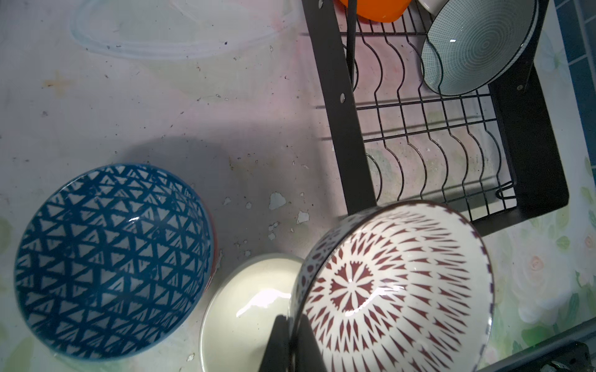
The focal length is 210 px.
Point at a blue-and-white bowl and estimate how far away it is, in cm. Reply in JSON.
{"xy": [109, 261], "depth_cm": 16.9}
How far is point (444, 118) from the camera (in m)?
0.30
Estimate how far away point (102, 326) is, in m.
0.14
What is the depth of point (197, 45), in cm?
23.1
